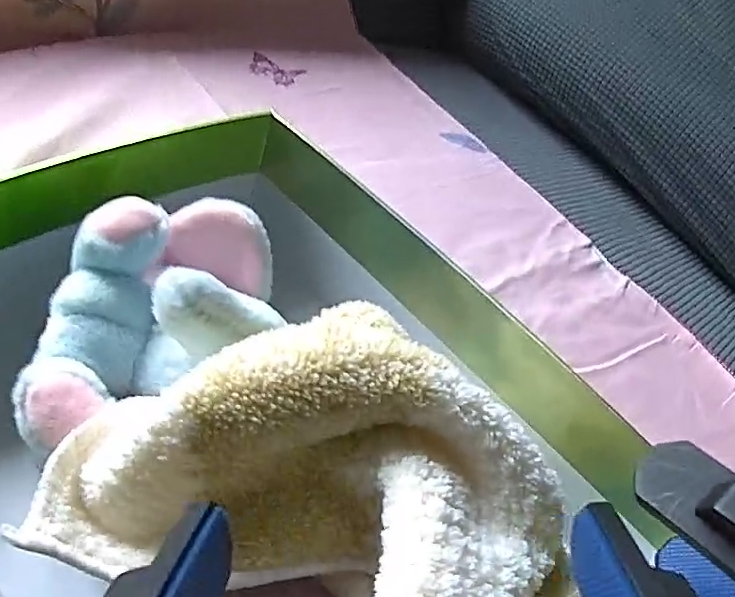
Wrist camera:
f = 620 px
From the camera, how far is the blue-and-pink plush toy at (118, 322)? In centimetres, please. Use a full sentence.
The camera is separated from the blue-and-pink plush toy at (118, 322) by 19.0 cm.

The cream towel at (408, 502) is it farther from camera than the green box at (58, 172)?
No.

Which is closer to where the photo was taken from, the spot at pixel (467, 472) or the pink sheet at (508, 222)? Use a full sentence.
Weighing the spot at pixel (467, 472) against the pink sheet at (508, 222) for camera distance, the nearer is the spot at pixel (467, 472).

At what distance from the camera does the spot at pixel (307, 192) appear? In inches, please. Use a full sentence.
The range from the camera to the spot at pixel (307, 192) is 11.2 in.

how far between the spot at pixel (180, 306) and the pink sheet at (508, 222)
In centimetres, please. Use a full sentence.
The pink sheet at (508, 222) lies at a distance from the spot at pixel (180, 306) of about 31.6 cm.

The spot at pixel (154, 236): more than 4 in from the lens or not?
Yes.

